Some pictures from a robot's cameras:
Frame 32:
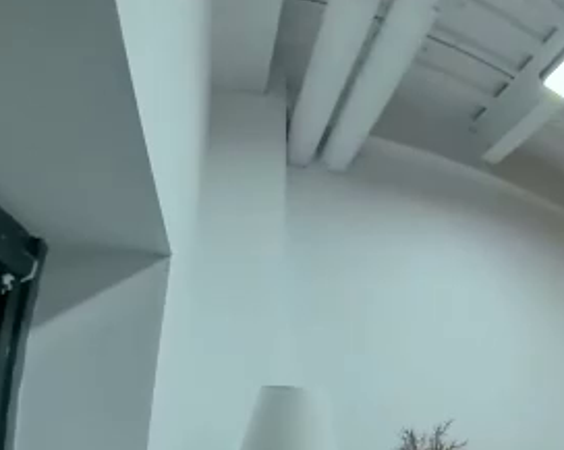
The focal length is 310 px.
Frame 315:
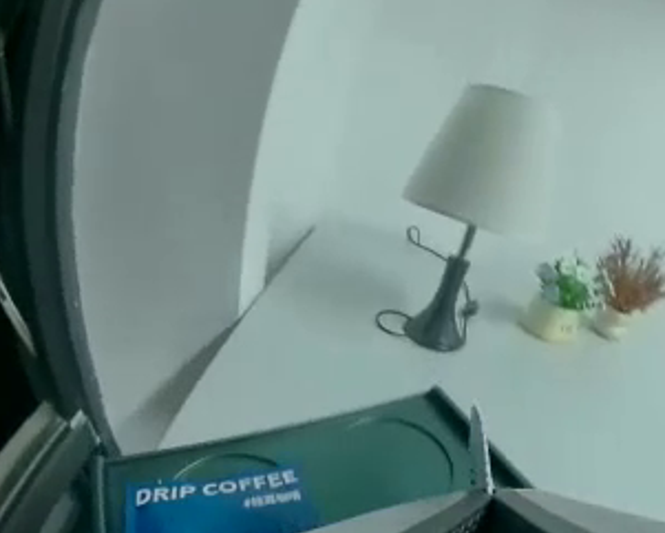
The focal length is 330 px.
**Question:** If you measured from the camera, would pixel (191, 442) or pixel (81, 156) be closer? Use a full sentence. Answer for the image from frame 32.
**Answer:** Pixel (191, 442) and pixel (81, 156) differ in depth, and the closer of them is pixel (81, 156).

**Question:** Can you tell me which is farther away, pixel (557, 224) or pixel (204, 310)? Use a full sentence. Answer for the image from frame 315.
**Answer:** When pixel (557, 224) and pixel (204, 310) are compared by camera distance, the farther is pixel (557, 224).

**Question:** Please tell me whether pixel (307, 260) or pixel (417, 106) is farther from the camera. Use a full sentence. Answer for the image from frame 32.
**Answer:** For pixel (307, 260) versus pixel (417, 106), the deeper object is pixel (417, 106).

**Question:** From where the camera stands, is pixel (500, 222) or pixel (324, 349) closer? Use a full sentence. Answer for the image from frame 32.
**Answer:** Between pixel (500, 222) and pixel (324, 349), the one more in the foreground is pixel (324, 349).

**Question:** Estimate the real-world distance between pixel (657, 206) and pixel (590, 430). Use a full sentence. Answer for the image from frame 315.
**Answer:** The vector from pixel (657, 206) to pixel (590, 430) has a length of 115 cm.

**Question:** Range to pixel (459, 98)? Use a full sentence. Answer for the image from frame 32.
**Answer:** The range from the camera to pixel (459, 98) is 194 cm.

